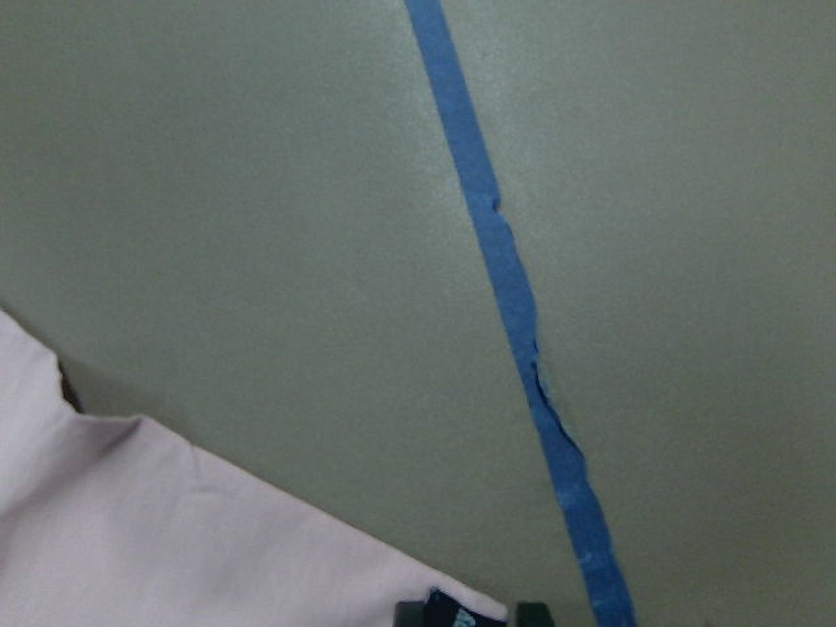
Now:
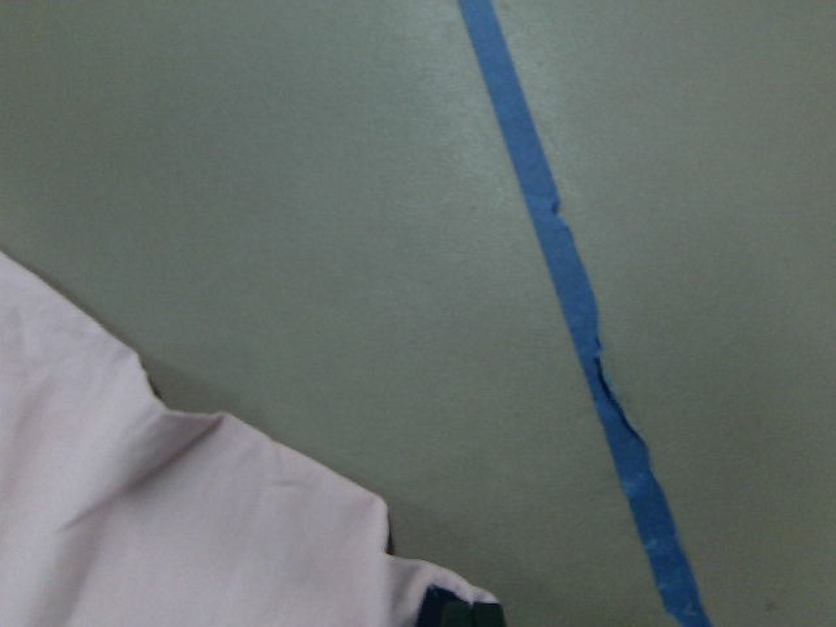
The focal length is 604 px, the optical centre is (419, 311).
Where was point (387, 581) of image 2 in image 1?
[305, 594]
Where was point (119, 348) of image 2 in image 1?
[37, 348]
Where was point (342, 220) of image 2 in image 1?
[275, 214]
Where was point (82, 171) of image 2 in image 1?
[7, 159]
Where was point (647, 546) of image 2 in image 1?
[581, 560]
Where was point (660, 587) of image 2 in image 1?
[594, 604]
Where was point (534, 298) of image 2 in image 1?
[471, 298]
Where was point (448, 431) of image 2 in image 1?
[378, 437]
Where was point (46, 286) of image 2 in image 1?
out of view
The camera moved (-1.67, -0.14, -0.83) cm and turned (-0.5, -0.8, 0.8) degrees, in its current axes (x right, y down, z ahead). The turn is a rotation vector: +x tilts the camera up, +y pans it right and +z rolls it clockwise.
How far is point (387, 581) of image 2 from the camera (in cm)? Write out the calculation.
Same point in image 1: (305, 594)
Lens distortion: small
Corrected for the turn = (305, 594) rotated by (0.5, 0.8, -0.8) degrees = (318, 588)
Parallax in x = 318 - 387 = -69 px
Pixels from centre = 318 - 419 = -101 px
Depth = (focal length * move right - pixels from centre * move ahead) / parallax = (604 * (-1.67) - (-101) * (-0.83)) / (-69) = (-1008.68 - 83.83) / (-69) = -1092.51 / (-69) = 15.8 cm
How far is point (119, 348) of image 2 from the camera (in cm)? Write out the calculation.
Same point in image 1: (37, 348)
Lens distortion: small
Corrected for the turn = (37, 348) rotated by (0.5, 0.8, -0.8) degrees = (49, 348)
Parallax in x = 49 - 119 = -70 px
Pixels from centre = 49 - 419 = -370 px
Depth = (focal length * move right - pixels from centre * move ahead) / parallax = (604 * (-1.67) - (-370) * (-0.83)) / (-70) = (-1008.68 - 307.1) / (-70) = -1315.78 / (-70) = 18.8 cm
